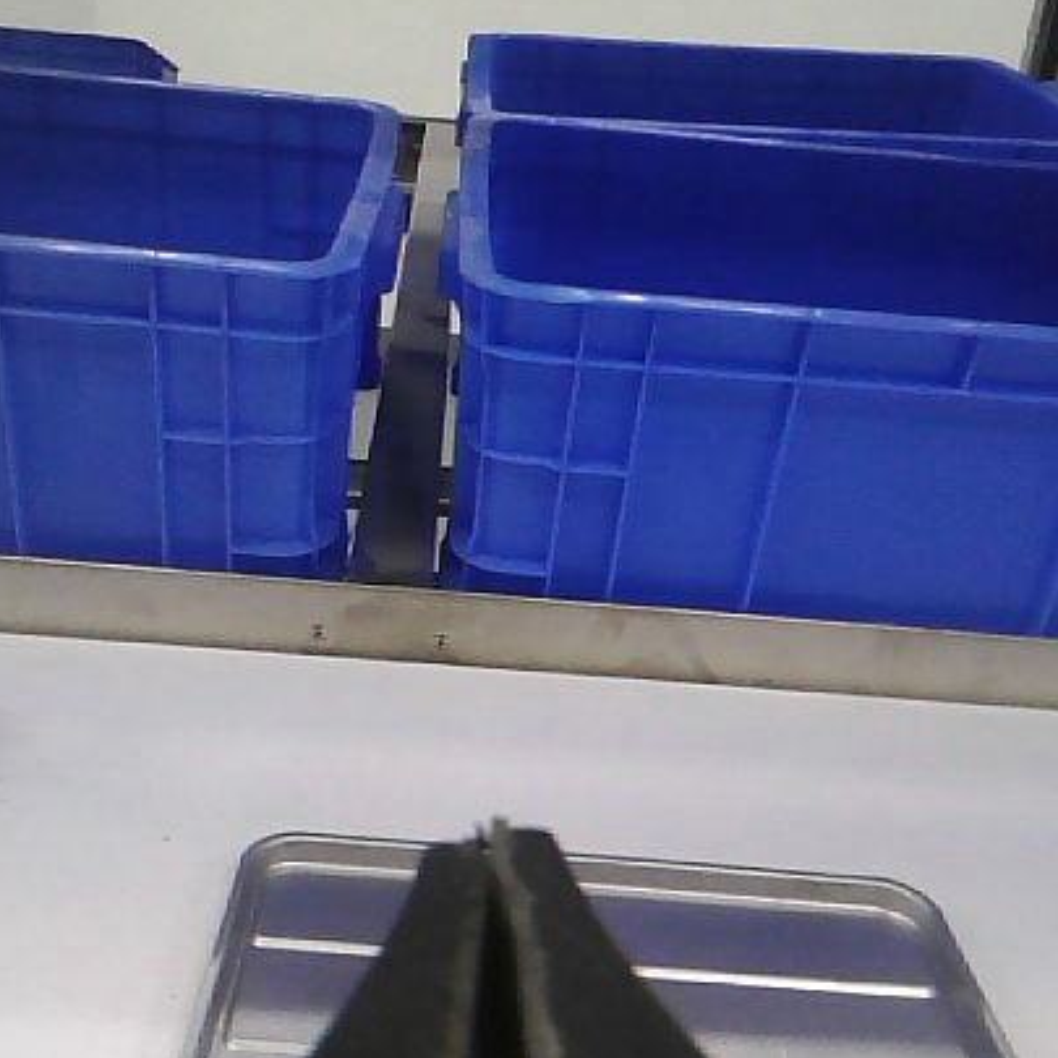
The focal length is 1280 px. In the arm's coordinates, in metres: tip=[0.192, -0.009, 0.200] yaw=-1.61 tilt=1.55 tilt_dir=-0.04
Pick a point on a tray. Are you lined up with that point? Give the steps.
Tray: pixel (764, 939)
Where the gripper would land if lowered straight down: below the picture
Gap right in the picture ≈ 0.102 m
Gap up in the picture ≈ 0.259 m
Picture right, in the arm's axes = (cos(yaw), sin(yaw)) = (cos(-1.61), sin(-1.61)) = (-0.039, -0.999)
Picture up, in the arm's axes = (-sin(yaw), cos(yaw)) = (0.999, -0.039)
Move = gap right × picture right + gap up × picture up = 0.102 × (-0.039, -0.999) + 0.259 × (0.999, -0.039) = (0.255, -0.112) m
New position = tip + move = (0.192, -0.009) + (0.255, -0.112) = (0.447, -0.121) m
Distance to move = √(0.255² + (-0.112)²) = 0.279 m
Lined up (within 0.02 m)? 0.279 ≥ 0.02, so no
